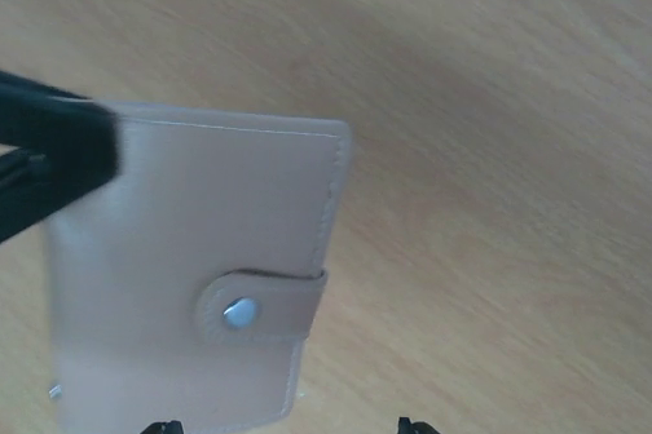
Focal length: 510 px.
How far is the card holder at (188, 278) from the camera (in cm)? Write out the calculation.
Actual size ~ 7.3 cm
Edge pixels: (49, 265), (324, 290)
Size in pixels = sqrt((324 - 49)**2 + (290 - 265)**2) = 276 px
Distance = focal length * actual size / size in pixels = 510 * 7.3 / 276 = 13.5 cm
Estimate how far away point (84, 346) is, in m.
0.138
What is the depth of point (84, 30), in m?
0.379
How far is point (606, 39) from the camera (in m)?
0.334
